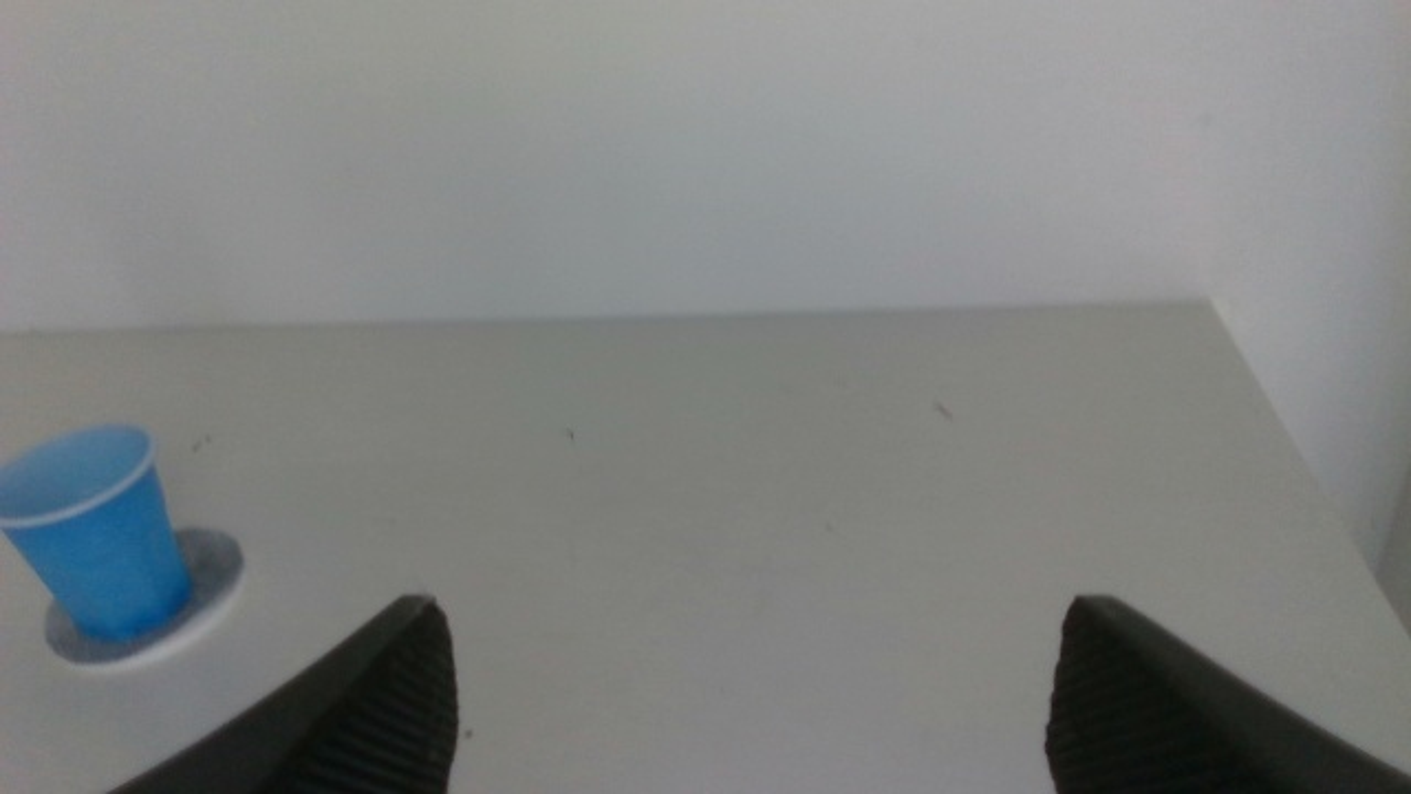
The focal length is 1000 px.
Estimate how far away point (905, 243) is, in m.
0.630
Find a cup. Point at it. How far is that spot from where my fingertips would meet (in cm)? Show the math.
Where the fingertips would meet: at (761, 660), depth ≈ 11.9 cm
Cup: at (84, 521), depth ≈ 40.0 cm
Forward = object depth - fingertip depth = 40.0 - 11.9 = 28.1 cm
Right of the fingertips ≈ -25.5 cm
Down from the fingertips ≈ 1.9 cm
Straight-line distance = √(forward² + right² + down²) = √(28.1² + (-25.5)² + 1.9²) = 38.0 cm
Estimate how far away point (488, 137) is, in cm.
61.7
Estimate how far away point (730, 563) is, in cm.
47.6
